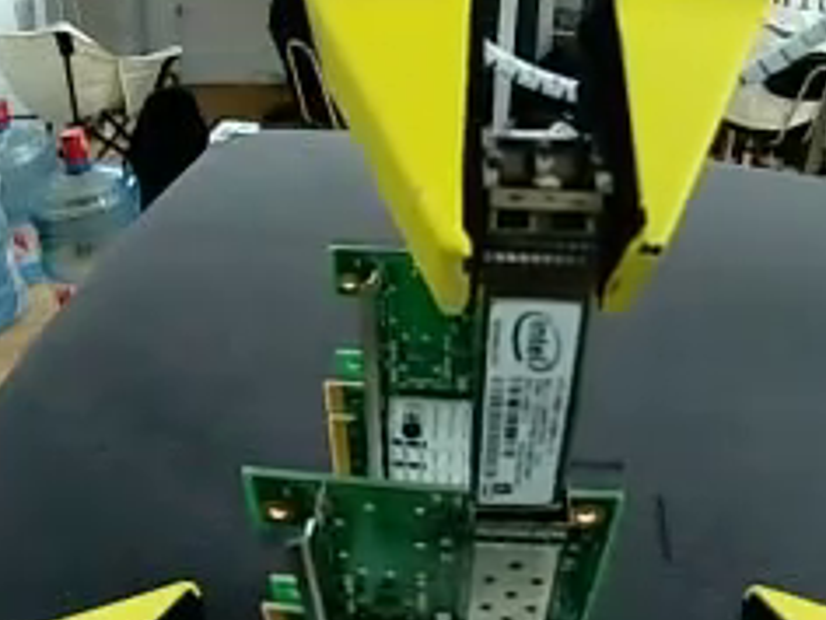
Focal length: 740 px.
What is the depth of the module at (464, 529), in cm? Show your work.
True span ≈ 6.8 cm
Edge pixels: (246, 472), (605, 567)
Span in pixels = √((605 - 246)² + (567 - 472)²) = 371 px
Distance = focal length × true span / span in pixels = 740 × 6.8 / 371 = 13.6 cm
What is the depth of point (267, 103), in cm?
294.3
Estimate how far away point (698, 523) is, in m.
0.303
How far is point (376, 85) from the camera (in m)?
0.112
